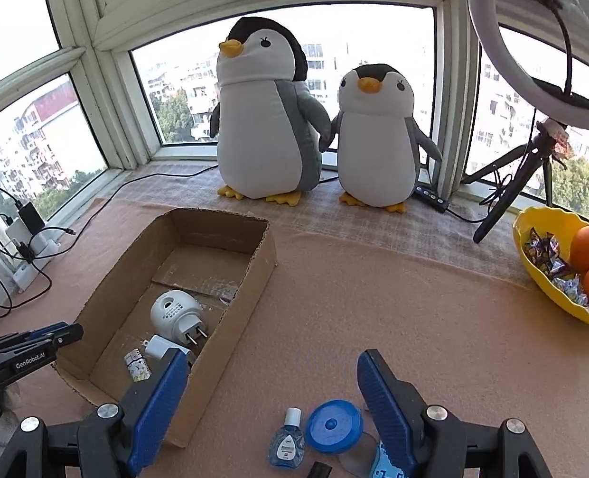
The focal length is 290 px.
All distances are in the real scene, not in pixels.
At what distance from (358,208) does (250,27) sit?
322 millimetres

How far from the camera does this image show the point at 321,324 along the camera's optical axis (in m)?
0.299

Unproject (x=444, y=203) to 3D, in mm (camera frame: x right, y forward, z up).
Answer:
(238, 424, 62)

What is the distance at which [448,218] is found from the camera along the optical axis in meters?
0.411

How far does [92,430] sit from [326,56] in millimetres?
518

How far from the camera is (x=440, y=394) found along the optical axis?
225 mm

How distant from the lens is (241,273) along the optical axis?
35.5 cm

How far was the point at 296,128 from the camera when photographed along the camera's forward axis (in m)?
0.409

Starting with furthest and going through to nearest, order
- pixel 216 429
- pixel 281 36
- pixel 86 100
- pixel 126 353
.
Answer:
1. pixel 86 100
2. pixel 281 36
3. pixel 126 353
4. pixel 216 429

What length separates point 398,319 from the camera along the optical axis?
0.293 metres

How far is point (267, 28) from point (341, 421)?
478mm

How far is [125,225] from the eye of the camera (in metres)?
0.483

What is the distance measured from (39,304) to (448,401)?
61.0 cm

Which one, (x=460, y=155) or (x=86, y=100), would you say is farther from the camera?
(x=86, y=100)

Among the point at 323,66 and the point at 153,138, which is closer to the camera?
the point at 323,66

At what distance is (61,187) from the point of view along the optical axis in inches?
21.16

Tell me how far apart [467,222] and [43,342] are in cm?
54.0

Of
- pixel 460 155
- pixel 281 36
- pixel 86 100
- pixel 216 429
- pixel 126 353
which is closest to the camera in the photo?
pixel 216 429

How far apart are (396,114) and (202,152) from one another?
449 millimetres

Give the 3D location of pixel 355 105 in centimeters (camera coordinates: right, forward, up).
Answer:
(8.2, 35.5, 17.9)

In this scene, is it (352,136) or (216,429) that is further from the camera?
(352,136)

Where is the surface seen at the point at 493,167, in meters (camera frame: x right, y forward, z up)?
(0.306, 0.366, 0.120)

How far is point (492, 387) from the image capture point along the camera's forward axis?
21.8 cm
